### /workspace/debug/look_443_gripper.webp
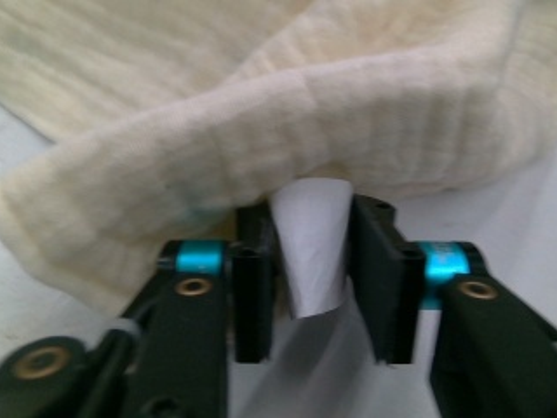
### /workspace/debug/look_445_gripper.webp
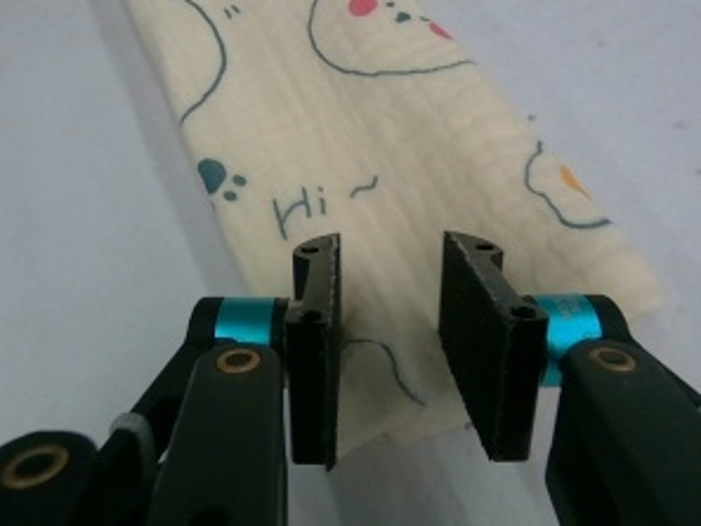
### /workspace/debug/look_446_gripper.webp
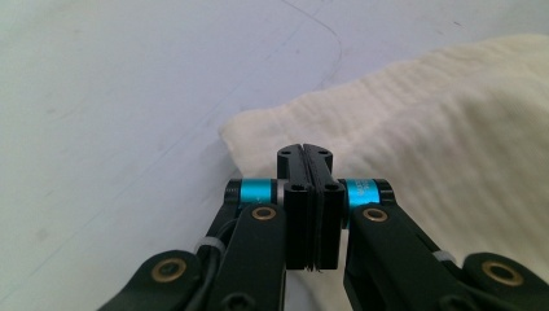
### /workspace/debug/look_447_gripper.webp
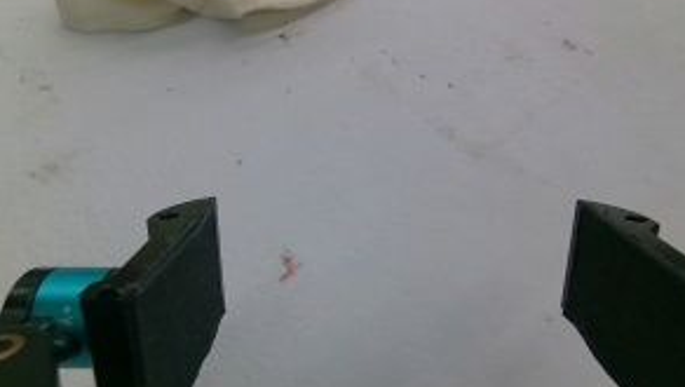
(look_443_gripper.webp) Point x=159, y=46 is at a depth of 12.3 centimeters.
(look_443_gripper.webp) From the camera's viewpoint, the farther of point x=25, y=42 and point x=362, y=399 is point x=25, y=42.
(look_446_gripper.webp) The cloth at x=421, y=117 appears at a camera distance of 11.7 centimeters.
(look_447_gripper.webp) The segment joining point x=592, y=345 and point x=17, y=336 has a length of 9.2 centimeters.
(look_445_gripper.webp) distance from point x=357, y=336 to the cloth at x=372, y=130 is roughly 5.9 centimeters
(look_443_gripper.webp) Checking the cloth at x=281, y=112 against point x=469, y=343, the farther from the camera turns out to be the cloth at x=281, y=112.
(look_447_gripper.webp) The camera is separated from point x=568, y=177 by 20.4 centimeters.
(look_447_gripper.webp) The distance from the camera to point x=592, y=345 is 9.1 centimeters.
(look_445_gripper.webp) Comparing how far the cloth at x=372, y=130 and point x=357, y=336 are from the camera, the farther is the cloth at x=372, y=130.
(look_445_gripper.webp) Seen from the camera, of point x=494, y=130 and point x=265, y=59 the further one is point x=265, y=59.
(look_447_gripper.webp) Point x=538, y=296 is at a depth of 16.9 centimeters.
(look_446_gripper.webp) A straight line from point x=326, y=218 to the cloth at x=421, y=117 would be 6.9 centimeters long.
